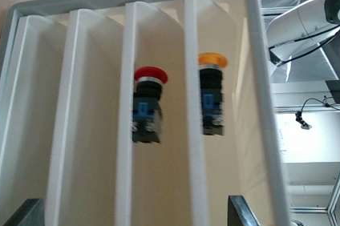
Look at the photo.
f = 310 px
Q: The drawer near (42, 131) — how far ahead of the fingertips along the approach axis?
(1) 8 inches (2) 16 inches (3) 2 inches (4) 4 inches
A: 1
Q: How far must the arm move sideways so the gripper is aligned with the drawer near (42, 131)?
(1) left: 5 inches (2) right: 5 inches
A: 1
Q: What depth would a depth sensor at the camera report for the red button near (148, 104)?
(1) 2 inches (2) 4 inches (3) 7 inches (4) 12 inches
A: 4
